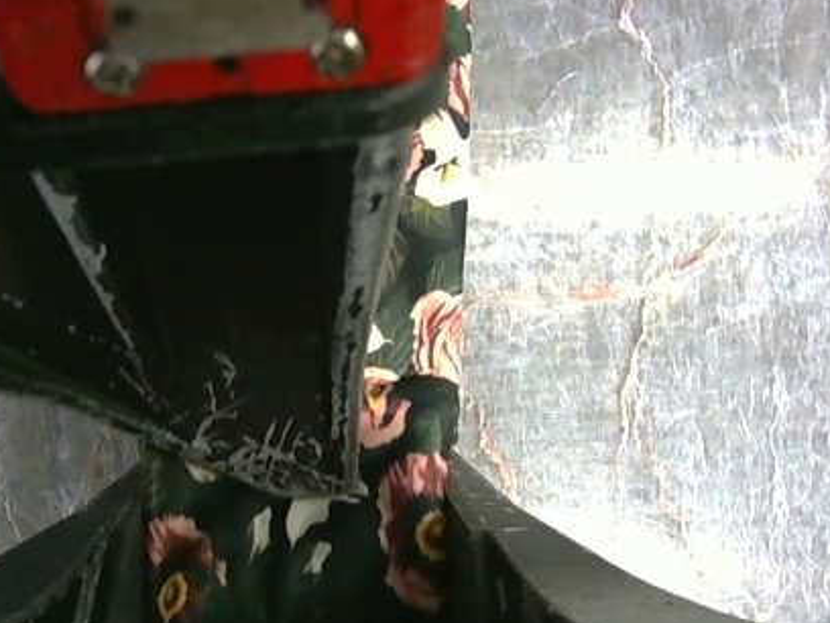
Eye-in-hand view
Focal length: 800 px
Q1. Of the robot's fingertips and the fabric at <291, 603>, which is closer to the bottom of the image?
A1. the fabric at <291, 603>

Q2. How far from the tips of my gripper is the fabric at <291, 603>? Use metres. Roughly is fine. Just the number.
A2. 0.04

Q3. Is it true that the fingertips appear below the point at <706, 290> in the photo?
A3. yes

